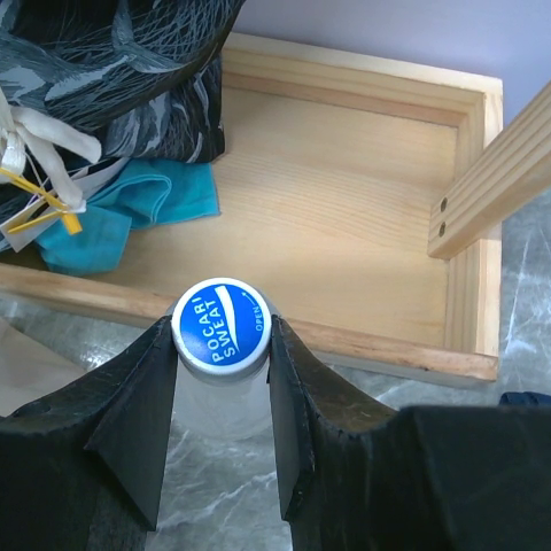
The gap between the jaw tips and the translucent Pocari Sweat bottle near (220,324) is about 0.02 m.
